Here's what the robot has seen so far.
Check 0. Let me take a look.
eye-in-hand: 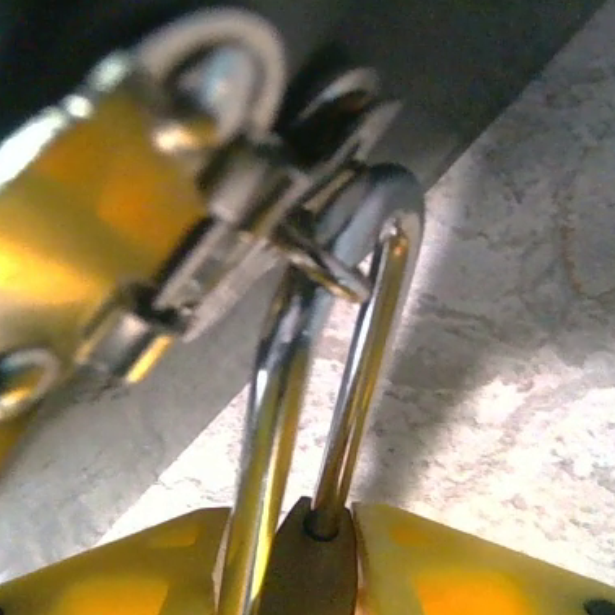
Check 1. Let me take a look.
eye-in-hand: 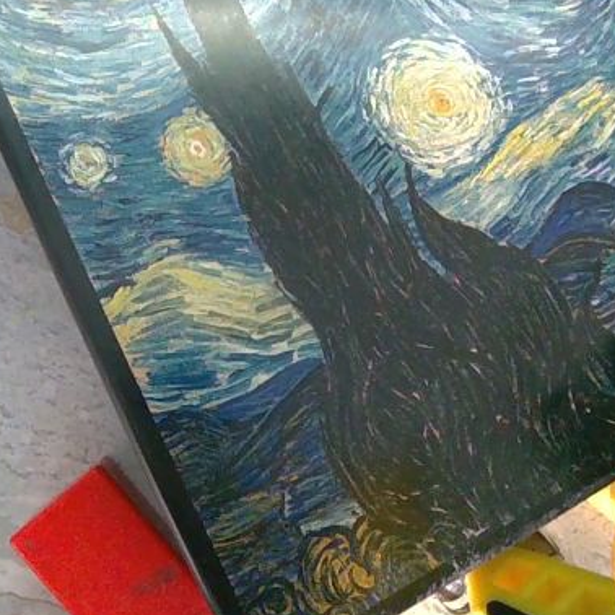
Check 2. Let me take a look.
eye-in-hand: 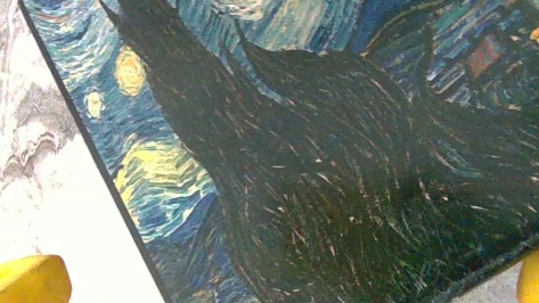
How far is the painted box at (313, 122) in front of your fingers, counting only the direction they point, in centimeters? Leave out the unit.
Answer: 2.3
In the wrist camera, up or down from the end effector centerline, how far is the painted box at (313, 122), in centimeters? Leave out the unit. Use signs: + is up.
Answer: +2.4
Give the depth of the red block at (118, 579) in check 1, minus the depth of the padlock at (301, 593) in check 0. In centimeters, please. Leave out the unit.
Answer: 8.9
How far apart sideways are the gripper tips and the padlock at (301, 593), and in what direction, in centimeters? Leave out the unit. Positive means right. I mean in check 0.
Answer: +0.2
